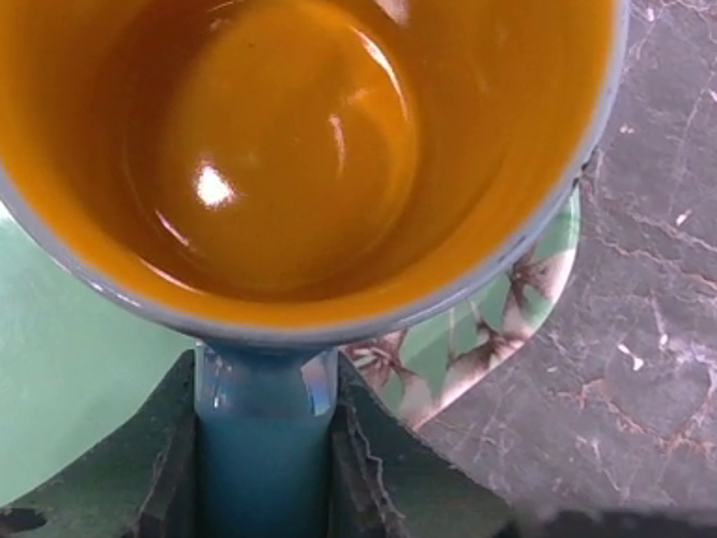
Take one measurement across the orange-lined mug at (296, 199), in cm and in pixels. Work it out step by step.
True span: about 7.3 cm
Endpoints: (2, 199), (562, 199)
Span in the image = 562 - 2 = 560 px
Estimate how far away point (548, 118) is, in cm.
12.2
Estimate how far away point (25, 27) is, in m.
0.12
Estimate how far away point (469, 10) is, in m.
0.14
